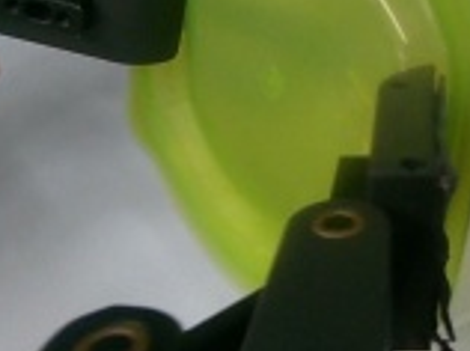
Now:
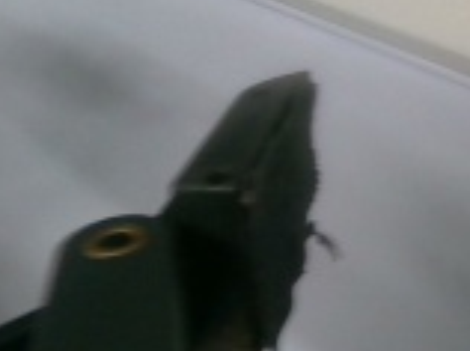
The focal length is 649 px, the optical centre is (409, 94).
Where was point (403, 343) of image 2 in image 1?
hidden
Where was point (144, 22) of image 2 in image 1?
out of view
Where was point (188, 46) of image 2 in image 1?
out of view
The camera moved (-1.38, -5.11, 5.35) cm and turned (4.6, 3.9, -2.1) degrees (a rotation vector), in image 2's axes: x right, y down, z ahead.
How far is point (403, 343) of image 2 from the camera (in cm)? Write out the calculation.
In image 1: hidden, so can't triangulate
Depth ≈ 14.9 cm
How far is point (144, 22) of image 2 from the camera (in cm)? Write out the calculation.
In image 1: out of view, so can't triangulate
Depth ≈ 24.7 cm
